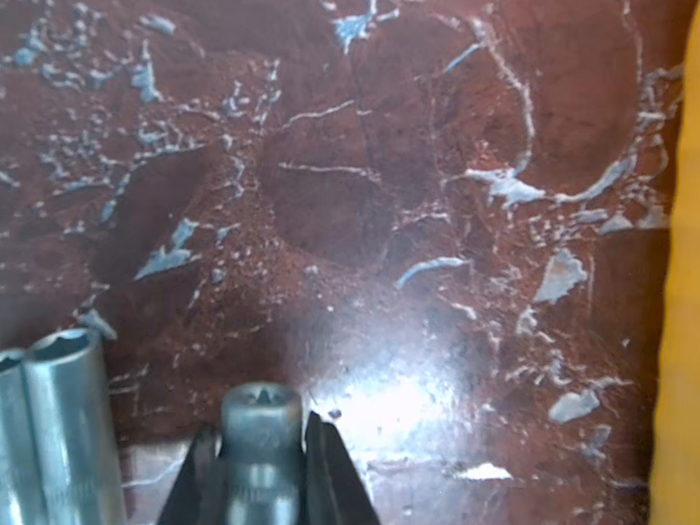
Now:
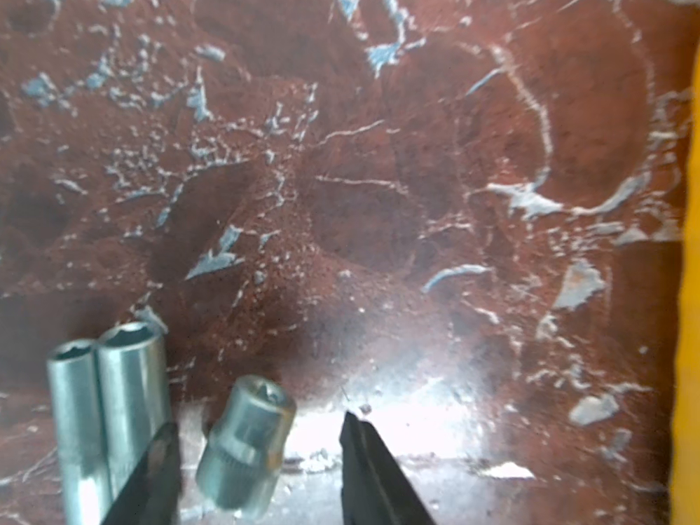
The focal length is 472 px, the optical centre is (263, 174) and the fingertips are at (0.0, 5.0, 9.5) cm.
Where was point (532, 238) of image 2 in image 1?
[513, 228]
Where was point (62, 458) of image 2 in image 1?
out of view
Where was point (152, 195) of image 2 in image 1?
[95, 187]
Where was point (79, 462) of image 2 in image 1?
[8, 487]
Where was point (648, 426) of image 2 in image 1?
[629, 421]
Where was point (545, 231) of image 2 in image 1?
[526, 220]
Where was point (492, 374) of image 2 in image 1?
[469, 373]
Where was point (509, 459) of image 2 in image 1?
[486, 460]
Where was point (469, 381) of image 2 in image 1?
[445, 381]
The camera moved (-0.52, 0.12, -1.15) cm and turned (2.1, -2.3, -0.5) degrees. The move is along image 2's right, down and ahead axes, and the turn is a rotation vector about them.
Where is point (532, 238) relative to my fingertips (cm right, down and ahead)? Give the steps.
Match in image 1: (513, 228)
Lens distortion: small, but non-square pixels can throw off triangulation
Depth by eye ≈ 12.0 cm
Right of the camera = (x - centre x) × depth / focal length = (532 - 263) × 12.0 / 472 = 6.8 cm
Down from the camera = (y - centre y) × depth / focal length = (238 - 174) × 12.0 / 472 = 1.6 cm
From the fingertips = (right, down, depth) - fingertips = (6.8, 1.6, 12.0) - (0.0, 5.0, 9.5) = (6.8, -3.4, 2.5) cm
Between the fingers? no
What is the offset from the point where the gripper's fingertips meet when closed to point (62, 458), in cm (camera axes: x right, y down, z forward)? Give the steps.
Match in image 1: out of view, so can't triangulate
Depth by eye ≈ 10.6 cm
Right of the camera ≈ -4.5 cm
Down from the camera ≈ 6.0 cm
From the fingertips = (right, down, depth) - fingertips = (-4.5, 6.0, 10.6) - (0.0, 5.0, 9.5) = (-4.5, 1.0, 1.1) cm
Between the fingers? maybe
